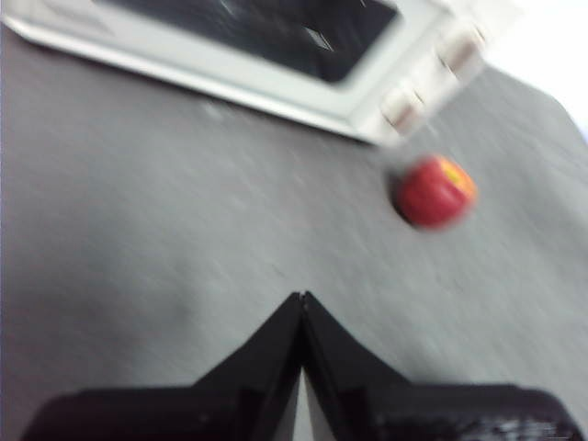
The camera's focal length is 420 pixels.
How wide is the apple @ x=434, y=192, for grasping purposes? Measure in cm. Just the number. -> 7.4
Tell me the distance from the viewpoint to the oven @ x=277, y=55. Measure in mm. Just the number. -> 352
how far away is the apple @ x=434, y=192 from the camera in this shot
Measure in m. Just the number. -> 0.417
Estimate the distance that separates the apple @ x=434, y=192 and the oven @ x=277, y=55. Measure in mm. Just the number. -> 200
